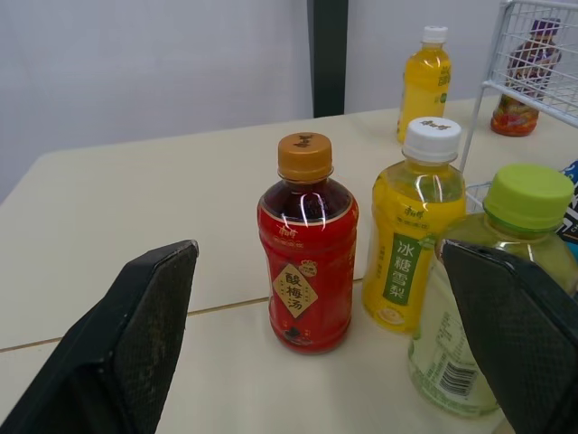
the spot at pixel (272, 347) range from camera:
26.9 cm
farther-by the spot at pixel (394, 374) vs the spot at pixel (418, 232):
3.8 cm
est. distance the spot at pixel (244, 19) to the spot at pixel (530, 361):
73.2 cm
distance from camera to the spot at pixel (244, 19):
66.4 cm
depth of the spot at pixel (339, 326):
24.7 cm
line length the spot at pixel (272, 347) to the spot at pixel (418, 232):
14.0 cm
